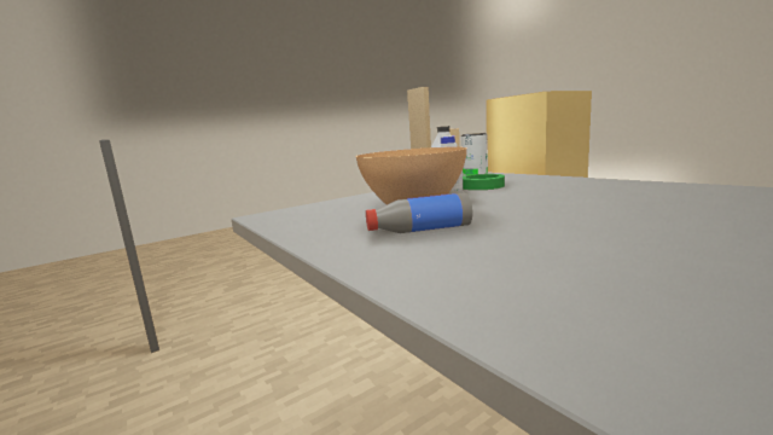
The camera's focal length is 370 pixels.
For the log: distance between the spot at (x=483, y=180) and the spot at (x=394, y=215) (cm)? Approx. 38.5 cm.
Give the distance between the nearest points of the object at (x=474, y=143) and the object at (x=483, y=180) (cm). Approx. 2.1 cm.
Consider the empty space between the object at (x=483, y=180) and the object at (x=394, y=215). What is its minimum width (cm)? Approx. 28.1 cm.
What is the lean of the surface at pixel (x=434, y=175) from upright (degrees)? Approx. 23°.
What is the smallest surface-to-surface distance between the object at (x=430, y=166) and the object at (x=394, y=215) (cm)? Approx. 4.4 cm.
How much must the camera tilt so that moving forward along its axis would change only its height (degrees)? Approx. 77°.
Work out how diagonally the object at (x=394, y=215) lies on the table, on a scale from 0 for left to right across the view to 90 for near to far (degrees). Approx. 10°.
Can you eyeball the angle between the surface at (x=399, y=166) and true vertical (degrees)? Approx. 11°.
